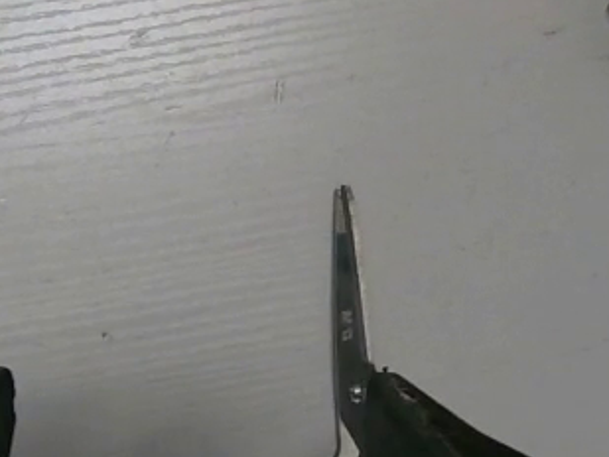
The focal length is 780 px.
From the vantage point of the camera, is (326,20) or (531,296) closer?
(326,20)

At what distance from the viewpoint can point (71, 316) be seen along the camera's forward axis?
0.243 m

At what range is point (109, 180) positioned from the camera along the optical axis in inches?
9.71

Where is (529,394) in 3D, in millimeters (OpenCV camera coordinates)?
(83, 62, 293)

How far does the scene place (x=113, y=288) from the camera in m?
0.247

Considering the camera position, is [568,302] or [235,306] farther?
[568,302]

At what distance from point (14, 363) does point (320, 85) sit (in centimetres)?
13.6

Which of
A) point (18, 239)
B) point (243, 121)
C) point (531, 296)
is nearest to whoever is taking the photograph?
point (18, 239)

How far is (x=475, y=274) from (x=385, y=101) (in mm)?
70

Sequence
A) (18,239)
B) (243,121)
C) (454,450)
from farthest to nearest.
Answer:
(243,121), (18,239), (454,450)

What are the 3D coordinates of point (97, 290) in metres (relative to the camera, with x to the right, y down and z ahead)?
(-0.067, 0.020, 0.246)

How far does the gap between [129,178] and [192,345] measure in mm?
59

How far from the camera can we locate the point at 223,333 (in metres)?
0.259

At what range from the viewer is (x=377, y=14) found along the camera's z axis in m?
0.273

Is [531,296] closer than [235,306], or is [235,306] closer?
[235,306]

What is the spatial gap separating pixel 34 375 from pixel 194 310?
56mm

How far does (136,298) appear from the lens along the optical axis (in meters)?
0.250

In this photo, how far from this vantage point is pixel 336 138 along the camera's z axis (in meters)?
0.269

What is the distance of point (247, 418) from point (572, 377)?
12.5 cm

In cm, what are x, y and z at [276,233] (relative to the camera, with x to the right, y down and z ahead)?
(-1.0, 0.2, 26.4)

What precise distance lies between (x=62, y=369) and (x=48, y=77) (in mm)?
93

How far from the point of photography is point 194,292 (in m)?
0.255

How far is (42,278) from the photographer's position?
241 millimetres
